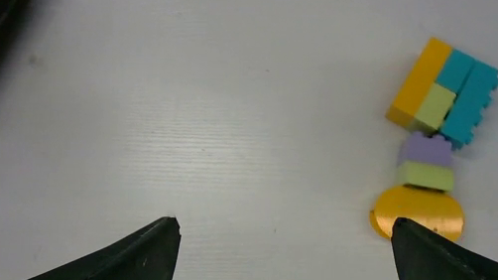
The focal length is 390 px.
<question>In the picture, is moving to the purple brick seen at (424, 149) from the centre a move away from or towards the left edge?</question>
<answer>Away from.</answer>
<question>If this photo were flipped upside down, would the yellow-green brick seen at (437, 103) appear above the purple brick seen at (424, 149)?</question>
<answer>No.</answer>
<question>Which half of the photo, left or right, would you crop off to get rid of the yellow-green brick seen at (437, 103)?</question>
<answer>Right.</answer>
